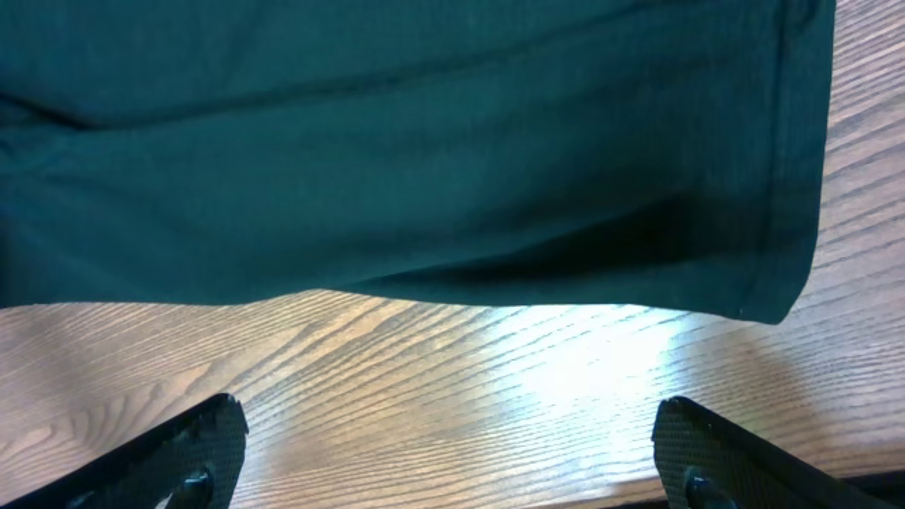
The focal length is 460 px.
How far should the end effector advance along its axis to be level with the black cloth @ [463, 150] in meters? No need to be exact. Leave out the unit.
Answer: 0.17
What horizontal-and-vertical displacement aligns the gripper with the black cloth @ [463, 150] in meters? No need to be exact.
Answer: 0.01 to the right; 0.02 up
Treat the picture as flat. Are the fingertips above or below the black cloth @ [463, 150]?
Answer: below
